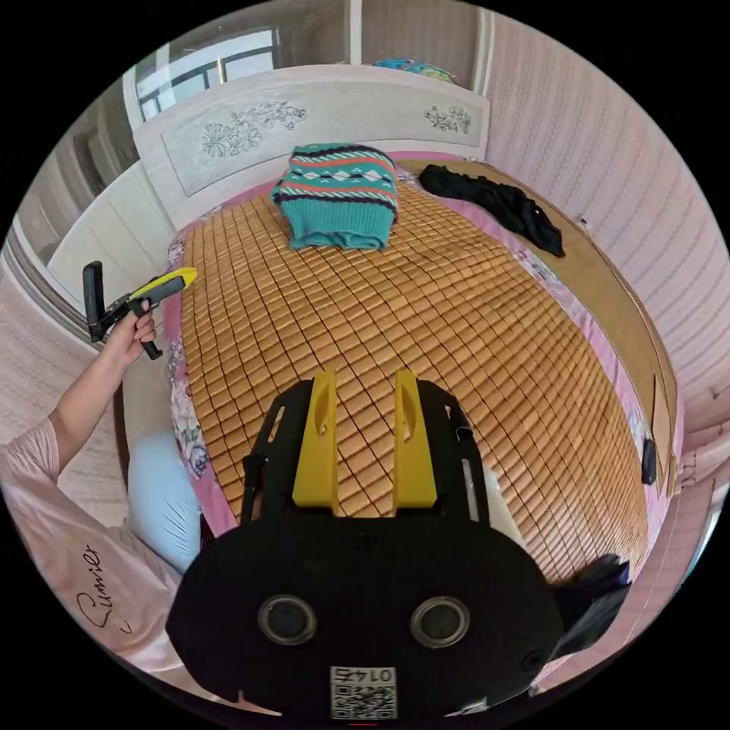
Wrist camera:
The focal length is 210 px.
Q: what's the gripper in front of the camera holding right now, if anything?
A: nothing, it's empty
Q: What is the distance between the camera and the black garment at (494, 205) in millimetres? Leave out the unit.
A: 546
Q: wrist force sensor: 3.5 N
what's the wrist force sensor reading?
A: 3.5 newtons
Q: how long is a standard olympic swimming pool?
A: an olympic swimming pool is 50 meters long.
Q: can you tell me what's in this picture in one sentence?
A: a gripper with yellow fingers is over a bed with a tan mat, a folded teal patterned knit and a black garment on it, while a person on the left holds up another yellow and black gripper.
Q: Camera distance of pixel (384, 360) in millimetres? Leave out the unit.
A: 364
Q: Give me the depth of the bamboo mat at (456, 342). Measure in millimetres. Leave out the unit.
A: 383
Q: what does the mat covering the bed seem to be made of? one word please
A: bamboo
